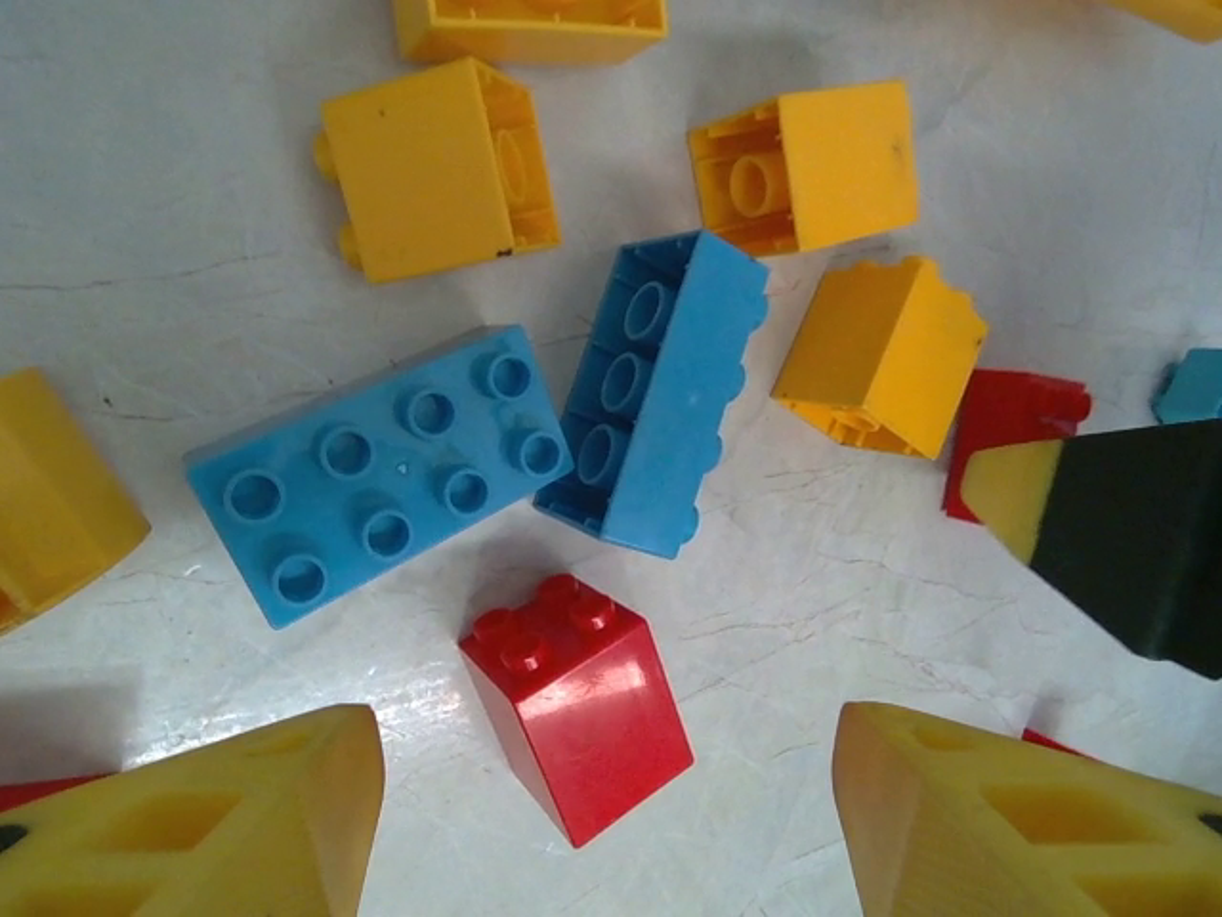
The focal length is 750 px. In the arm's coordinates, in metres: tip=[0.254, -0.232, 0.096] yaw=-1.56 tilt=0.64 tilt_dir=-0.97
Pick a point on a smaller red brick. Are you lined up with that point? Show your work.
Smaller red brick: pixel (579, 696)
Going straight down, the gripper lands at: (411, 592)
Gap right in the image ~ 0.023 m
Gap up in the image ~ -0.016 m
Image right, in the arm's axes = (cos(yaw), sin(yaw)) = (cos(-1.56), sin(-1.56)) = (0.011, -1.000)
Image up, in the arm's axes = (-sin(yaw), cos(yaw)) = (1.000, 0.011)
Move = gap right * image right + gap up * image up = 0.023 * (0.011, -1.000) + (-0.016) * (1.000, 0.011) = (-0.016, -0.023) m
Target = tip + move = (0.254, -0.232) + (-0.016, -0.023) = (0.238, -0.255) m
Distance to move = sqrt((-0.016)**2 + (-0.023)**2) = 0.028 m
Lined up (within 0.02 m)? 0.028 >= 0.02, so no
